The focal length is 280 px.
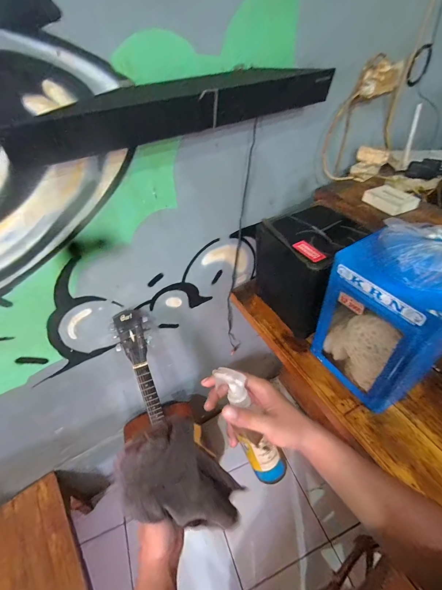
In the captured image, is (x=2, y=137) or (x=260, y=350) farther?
(x=260, y=350)

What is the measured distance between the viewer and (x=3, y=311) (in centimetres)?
63.1

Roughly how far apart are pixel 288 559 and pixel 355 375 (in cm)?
103.1

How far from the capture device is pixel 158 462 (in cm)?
33.0

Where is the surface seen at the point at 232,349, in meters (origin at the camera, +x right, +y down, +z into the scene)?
(0.052, 0.255, 1.304)

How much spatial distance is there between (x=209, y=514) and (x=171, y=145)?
0.691 metres

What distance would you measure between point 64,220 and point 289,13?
2.160 feet

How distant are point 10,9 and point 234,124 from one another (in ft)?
1.422

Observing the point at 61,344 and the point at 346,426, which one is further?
the point at 61,344

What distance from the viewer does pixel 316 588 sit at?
110.2 centimetres

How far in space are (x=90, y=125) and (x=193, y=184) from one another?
25.9cm

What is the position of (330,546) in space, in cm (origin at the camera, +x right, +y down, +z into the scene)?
(45.9, 105.4, 117.2)

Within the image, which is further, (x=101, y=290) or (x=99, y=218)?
(x=101, y=290)

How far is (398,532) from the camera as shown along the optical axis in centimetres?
31.6

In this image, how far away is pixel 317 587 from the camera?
1103 millimetres

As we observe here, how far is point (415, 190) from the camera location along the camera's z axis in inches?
32.68

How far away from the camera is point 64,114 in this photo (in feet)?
1.615

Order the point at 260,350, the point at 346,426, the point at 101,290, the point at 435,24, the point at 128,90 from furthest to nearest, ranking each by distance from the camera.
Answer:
the point at 260,350 → the point at 435,24 → the point at 101,290 → the point at 346,426 → the point at 128,90

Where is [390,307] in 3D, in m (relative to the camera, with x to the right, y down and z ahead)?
(0.312, 0.022, 0.513)

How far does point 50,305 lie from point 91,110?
0.446m

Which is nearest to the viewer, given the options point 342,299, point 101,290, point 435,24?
point 342,299

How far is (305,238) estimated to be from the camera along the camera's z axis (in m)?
0.763

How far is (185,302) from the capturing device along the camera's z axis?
94.8 centimetres
